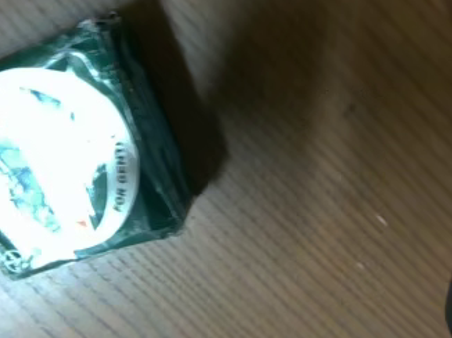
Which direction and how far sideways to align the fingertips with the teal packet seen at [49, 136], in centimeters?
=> My estimate is 4.0cm left.
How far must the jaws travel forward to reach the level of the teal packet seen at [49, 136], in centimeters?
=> About 3.5cm along the axis.
